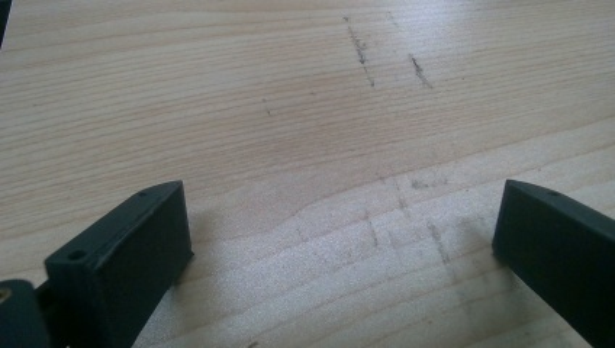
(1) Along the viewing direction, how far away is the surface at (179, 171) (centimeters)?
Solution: 11.0 centimeters
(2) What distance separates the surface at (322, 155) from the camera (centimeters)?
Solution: 11.2 centimeters
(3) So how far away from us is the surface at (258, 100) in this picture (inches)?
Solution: 4.9 inches
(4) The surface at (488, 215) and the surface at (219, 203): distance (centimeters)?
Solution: 8.8 centimeters
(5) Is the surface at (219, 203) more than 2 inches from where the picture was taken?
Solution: yes
